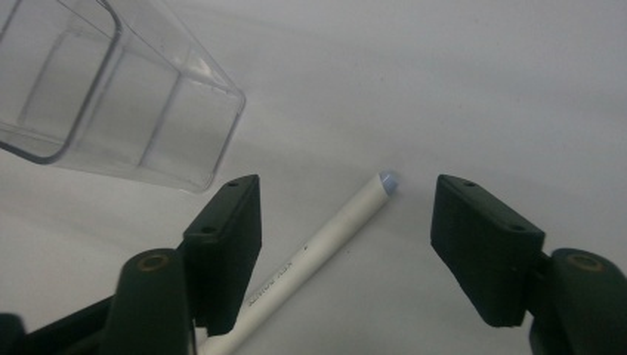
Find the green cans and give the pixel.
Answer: I can't see the green cans here.
